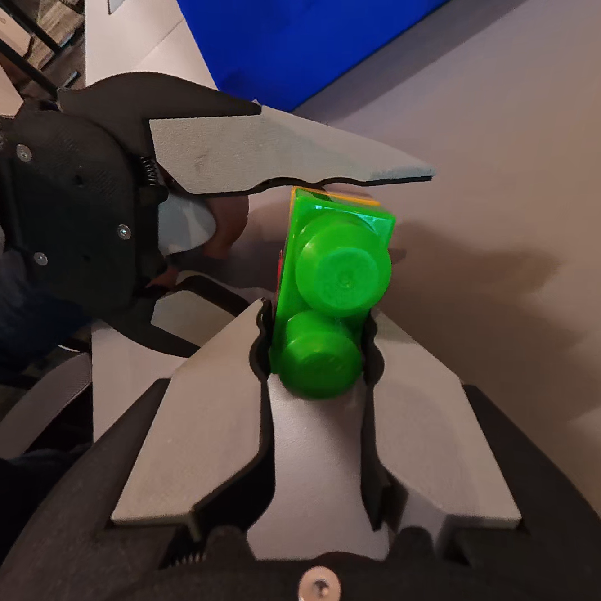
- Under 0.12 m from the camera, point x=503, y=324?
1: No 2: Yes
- 1
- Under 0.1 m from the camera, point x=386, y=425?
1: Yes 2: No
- 1
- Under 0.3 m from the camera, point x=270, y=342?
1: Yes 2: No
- 1
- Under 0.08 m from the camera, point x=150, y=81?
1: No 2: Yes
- 1
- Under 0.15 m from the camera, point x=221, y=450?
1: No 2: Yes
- 2
